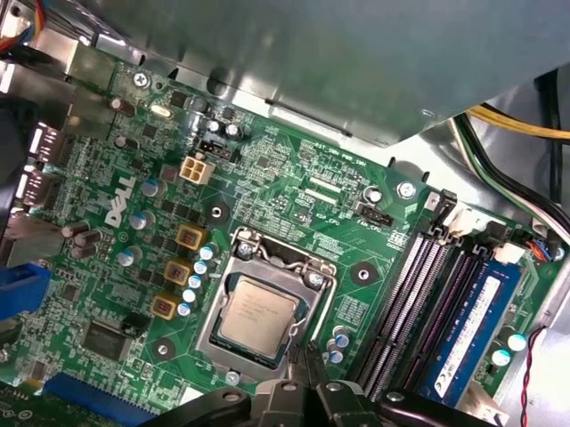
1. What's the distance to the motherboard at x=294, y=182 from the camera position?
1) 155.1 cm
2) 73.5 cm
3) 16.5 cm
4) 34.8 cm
3)
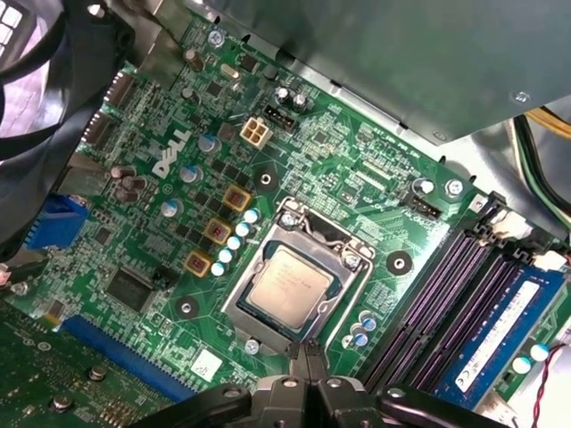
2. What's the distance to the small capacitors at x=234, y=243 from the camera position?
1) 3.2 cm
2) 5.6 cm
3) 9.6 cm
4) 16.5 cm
4)
